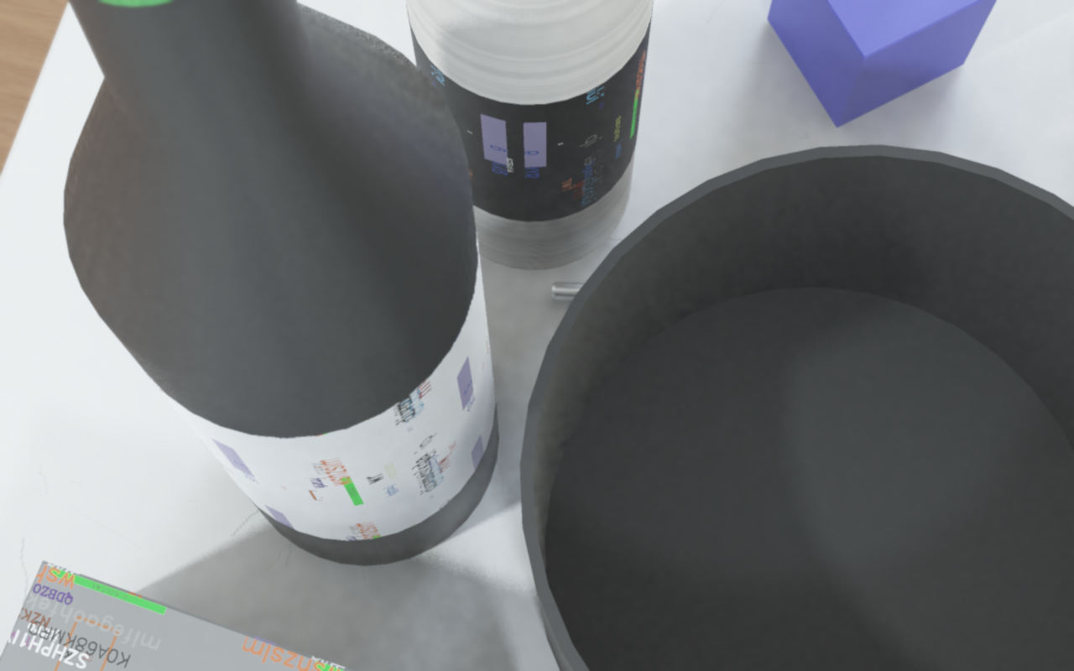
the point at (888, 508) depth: 0.474 m
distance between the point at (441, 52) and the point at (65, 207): 0.110 m
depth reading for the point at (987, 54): 0.522 m
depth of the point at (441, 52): 0.383 m
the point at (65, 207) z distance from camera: 0.304 m
